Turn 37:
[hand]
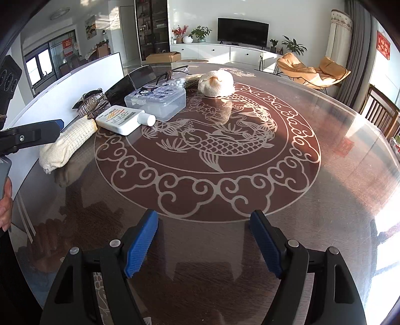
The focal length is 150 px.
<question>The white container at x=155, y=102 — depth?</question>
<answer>18.9 cm.</answer>
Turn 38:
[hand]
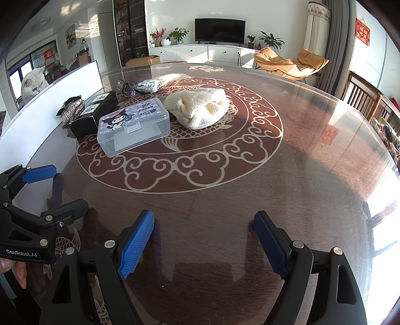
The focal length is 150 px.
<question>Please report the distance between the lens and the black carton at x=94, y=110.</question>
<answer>18.3 cm.</answer>
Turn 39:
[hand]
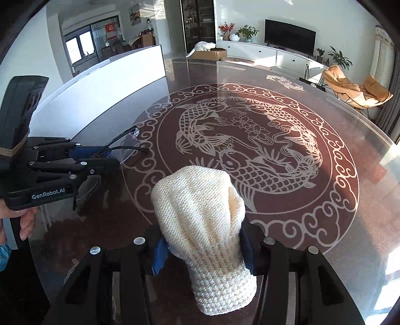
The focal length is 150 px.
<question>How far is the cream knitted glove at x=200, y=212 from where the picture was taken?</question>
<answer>8.0 cm.</answer>
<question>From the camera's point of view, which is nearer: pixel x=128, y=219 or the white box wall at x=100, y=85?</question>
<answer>Pixel x=128, y=219.</answer>
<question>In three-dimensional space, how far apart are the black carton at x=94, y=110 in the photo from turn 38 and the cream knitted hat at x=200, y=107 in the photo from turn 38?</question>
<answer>17.4 cm.</answer>
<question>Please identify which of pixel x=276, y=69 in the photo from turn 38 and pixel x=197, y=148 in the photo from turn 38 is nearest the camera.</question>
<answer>Pixel x=197, y=148 in the photo from turn 38.</answer>
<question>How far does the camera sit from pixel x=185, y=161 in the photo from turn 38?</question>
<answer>15.9 cm.</answer>
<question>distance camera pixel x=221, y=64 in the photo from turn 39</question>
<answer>42.5 cm.</answer>
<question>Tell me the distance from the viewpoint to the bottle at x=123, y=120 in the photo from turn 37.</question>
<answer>18.9 cm.</answer>
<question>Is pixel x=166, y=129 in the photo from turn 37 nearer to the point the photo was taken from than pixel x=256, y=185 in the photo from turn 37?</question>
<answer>No.</answer>
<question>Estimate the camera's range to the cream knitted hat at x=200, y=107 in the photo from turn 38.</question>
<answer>15.5 cm.</answer>
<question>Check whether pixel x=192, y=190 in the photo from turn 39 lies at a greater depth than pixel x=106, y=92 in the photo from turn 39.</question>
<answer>No.</answer>
